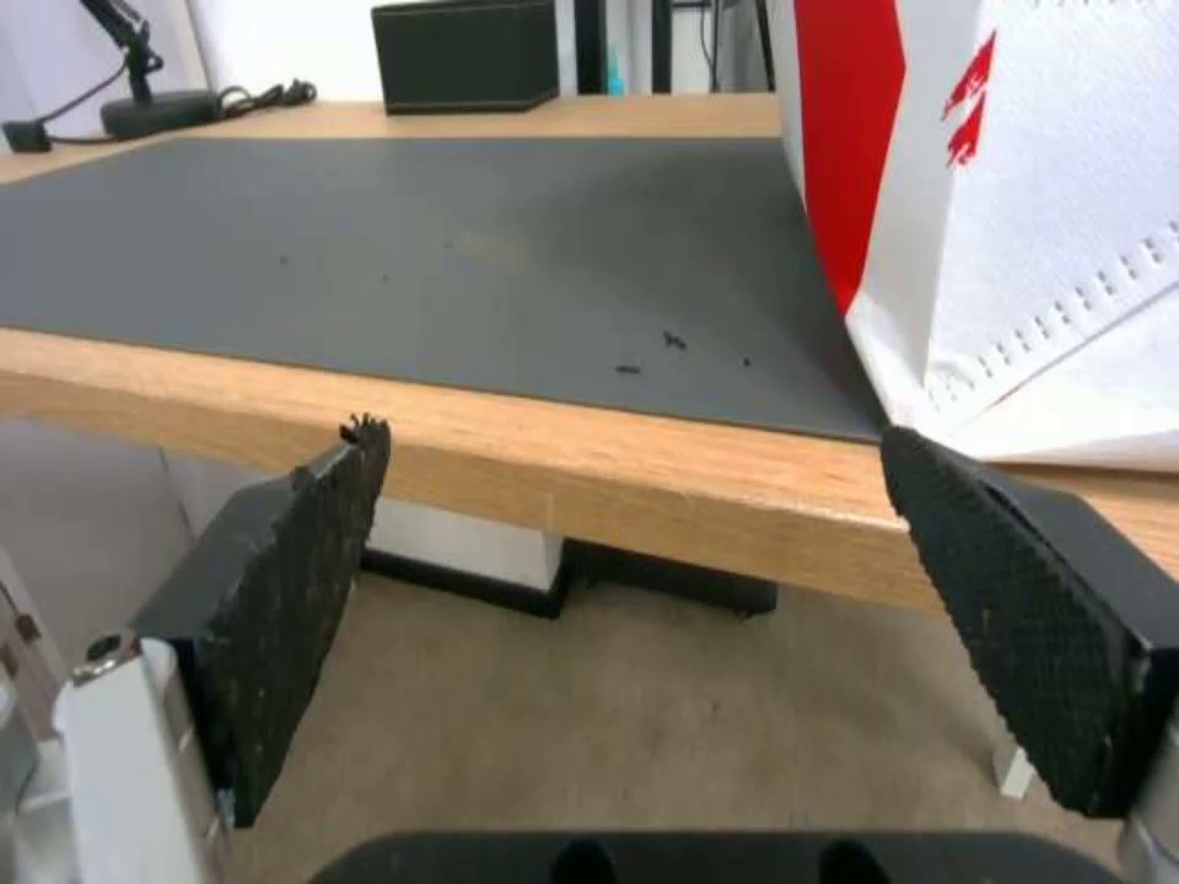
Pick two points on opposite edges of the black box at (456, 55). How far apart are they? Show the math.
Physical size ≈ 22.9 cm
Endpoints: (379, 58), (555, 52)
Size in pixels = √((555 - 379)² + (58 - 52)²) = 176 px
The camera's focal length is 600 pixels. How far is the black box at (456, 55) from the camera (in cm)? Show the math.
Distance = focal length · physical size / size in pixels = 600 · 22.9 / 176 = 78.1 cm
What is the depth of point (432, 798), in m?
1.106
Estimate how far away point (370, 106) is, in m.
0.879
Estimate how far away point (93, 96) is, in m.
1.064
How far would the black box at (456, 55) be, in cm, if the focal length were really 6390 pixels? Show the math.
Distance = focal length · physical size / size in pixels = 6390 · 22.9 / 176 = 831.4 cm
